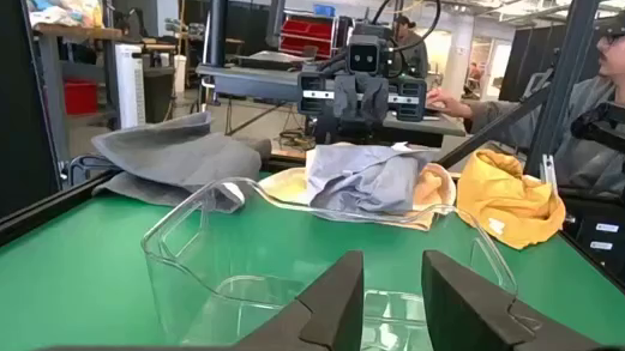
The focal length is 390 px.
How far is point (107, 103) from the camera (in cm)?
290.6
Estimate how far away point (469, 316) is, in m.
0.072
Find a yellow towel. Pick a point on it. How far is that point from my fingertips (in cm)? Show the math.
Where the fingertips would meet: pixel (394, 266), depth ≈ 11.0 cm
Yellow towel: pixel (514, 205), depth ≈ 65.8 cm
Ahead = object depth - fingertip depth = 65.8 - 11.0 = 54.8 cm
Right of the fingertips ≈ 25.4 cm
Down from the fingertips ≈ -0.7 cm
Total distance = √(ahead² + right² + down²) = √(54.8² + 25.4² + (-0.7)²) = 60.4 cm
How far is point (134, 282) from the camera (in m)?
0.380
